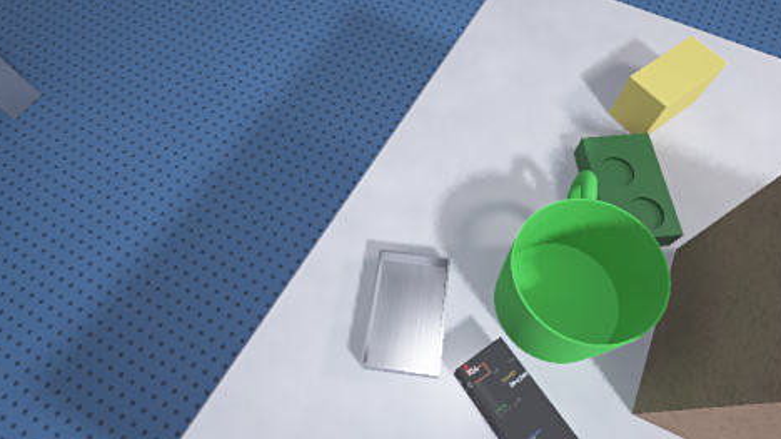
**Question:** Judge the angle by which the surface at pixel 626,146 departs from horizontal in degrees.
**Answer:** 0

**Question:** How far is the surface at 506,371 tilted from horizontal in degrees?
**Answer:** 0

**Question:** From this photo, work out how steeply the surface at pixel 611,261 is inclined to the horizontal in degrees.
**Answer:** 88

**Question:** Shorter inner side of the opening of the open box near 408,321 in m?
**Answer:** 0.048

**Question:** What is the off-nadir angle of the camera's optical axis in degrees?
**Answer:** 26

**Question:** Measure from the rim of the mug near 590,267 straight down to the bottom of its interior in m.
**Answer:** 0.068

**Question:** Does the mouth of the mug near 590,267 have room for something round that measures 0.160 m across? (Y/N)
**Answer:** N

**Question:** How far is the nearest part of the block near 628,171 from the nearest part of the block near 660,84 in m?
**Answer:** 0.007

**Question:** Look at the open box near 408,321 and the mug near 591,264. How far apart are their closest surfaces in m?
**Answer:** 0.034

